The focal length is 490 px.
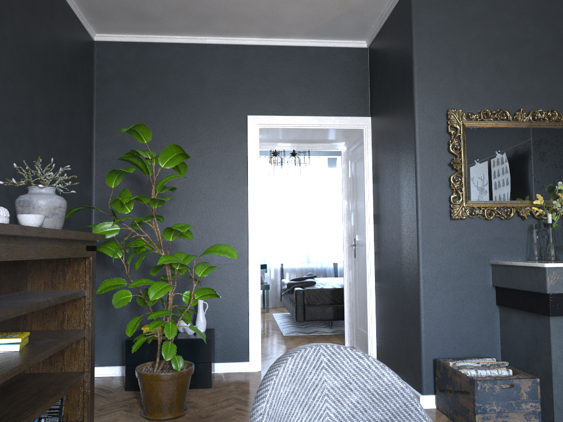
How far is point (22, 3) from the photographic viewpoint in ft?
9.53

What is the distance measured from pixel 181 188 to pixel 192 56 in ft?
3.95

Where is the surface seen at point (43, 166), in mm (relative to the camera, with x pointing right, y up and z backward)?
(-1565, 342, -3202)

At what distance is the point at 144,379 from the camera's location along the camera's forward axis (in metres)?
3.05

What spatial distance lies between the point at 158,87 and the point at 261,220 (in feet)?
15.6

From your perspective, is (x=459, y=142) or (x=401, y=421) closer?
(x=401, y=421)

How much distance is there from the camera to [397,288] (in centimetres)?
377

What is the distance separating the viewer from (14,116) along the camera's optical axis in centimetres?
280

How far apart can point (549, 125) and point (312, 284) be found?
3.67 meters

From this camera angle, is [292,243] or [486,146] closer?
[486,146]

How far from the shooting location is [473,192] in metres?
3.37

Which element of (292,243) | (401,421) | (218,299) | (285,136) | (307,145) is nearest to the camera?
(401,421)

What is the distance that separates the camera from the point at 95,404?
3.40m

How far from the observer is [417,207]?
3.35 metres

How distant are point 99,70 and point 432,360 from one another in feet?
12.0

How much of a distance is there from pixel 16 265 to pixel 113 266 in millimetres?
1545

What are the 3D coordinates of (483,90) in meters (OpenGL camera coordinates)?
(1.43, 0.91, -3.44)

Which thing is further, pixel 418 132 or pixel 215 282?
pixel 215 282

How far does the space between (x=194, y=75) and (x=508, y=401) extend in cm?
353

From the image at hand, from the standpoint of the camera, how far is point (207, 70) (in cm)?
443

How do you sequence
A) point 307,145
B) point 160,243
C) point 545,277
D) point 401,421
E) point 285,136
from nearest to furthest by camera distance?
point 401,421 → point 545,277 → point 160,243 → point 285,136 → point 307,145

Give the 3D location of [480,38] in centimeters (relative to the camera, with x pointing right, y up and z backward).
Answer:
(141, 128, -347)

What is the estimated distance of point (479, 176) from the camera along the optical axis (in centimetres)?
338
